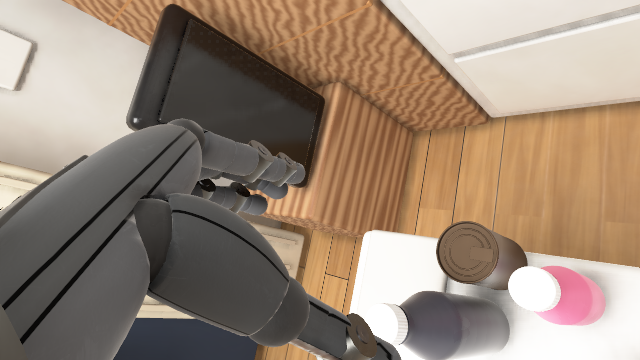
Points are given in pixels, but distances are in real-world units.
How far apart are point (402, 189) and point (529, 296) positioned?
3.777 feet

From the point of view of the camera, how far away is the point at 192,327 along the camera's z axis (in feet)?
4.771

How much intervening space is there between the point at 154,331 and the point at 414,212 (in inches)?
43.15

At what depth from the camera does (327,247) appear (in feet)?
5.413

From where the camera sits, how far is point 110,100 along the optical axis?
1367 millimetres

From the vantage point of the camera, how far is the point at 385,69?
3.444 feet

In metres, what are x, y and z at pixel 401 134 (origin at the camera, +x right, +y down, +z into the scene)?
(0.324, -0.181, 1.410)

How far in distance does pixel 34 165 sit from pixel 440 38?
134.9cm

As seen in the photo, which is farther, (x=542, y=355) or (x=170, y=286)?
(x=542, y=355)

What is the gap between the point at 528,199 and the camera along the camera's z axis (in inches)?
43.66

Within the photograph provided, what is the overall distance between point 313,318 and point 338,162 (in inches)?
42.07

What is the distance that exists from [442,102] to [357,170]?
36.0 cm

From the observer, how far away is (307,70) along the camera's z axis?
1.155 meters

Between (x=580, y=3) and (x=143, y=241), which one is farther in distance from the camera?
(x=580, y=3)

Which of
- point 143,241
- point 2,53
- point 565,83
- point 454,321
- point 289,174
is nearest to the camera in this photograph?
point 143,241

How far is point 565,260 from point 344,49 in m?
0.773

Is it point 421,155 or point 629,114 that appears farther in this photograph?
point 421,155

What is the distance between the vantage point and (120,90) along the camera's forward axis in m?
1.391

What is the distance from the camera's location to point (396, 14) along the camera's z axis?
0.839m

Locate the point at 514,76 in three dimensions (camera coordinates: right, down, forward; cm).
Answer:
(52.8, -28.1, 96.2)

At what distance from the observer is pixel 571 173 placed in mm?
1047

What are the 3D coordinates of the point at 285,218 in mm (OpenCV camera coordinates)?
(-125, 140, 1287)

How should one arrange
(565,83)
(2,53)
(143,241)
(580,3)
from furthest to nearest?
(2,53) > (565,83) > (580,3) > (143,241)
